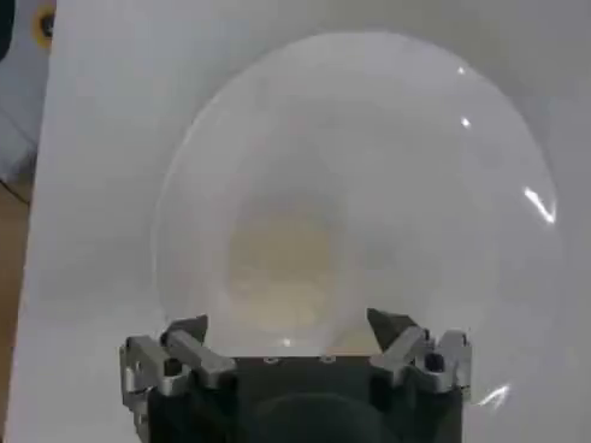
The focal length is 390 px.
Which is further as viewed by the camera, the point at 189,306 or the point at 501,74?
the point at 501,74

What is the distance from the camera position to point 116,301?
0.261 meters

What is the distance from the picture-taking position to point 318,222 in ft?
0.961

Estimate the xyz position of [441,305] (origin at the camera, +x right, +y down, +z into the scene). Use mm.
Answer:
(115, 67, 318)

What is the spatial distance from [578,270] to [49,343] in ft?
1.398

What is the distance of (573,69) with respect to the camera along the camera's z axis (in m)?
0.353

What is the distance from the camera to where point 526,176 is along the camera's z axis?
33.4cm

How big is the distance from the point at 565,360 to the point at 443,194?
0.187 meters

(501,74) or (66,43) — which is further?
(501,74)

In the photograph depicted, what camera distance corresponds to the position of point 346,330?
29.8cm

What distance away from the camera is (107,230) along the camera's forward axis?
260mm

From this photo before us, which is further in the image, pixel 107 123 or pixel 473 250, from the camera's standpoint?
pixel 473 250

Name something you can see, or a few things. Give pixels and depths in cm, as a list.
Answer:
- pale baozi (284, 267): 28.7 cm

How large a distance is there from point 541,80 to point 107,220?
0.366m

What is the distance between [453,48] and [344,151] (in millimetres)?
126

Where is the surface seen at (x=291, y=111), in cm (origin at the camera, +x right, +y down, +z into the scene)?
(-0.3, -7.9, 28.2)

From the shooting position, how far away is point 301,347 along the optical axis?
0.290 meters

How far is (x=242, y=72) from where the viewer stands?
10.93 inches
